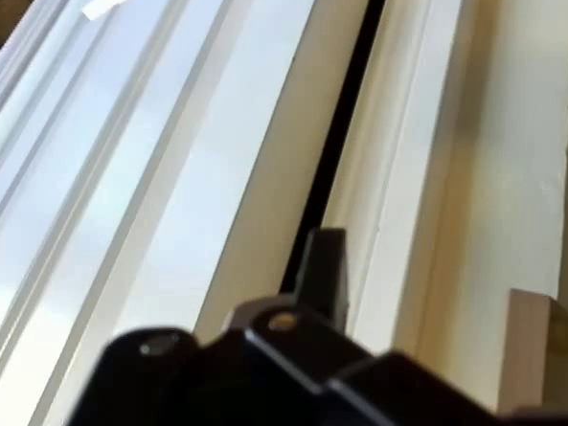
Can you tell how far the white door seen at (175, 91) is from the camera, in meters? Reply in plain English.
The white door seen at (175, 91) is at a depth of 0.445 m.
Is pixel (257, 237) at less than 0.6 m from the camera? Answer yes or no.
yes
From the camera, how far is pixel (48, 33), in meters? Reply in plain English.
From the lens, pixel (48, 33) is about 0.824 m away.
Using depth, how far is pixel (443, 165) from the white door seen at (175, 91), in meters? Reply in plain English.
A string stretched from pixel (443, 165) to the white door seen at (175, 91) would measure 0.209 m.
Taking depth into account, what's the distance between pixel (392, 421) and pixel (309, 135), in meters? Reply in plain English.
A string stretched from pixel (392, 421) to pixel (309, 135) would measure 0.273 m.
Estimate the distance that separates pixel (550, 322) and pixel (257, 237). Give it in meters. Reply in plain English.
Measured in 3D, the distance from pixel (550, 322) to pixel (257, 237) is 0.160 m.
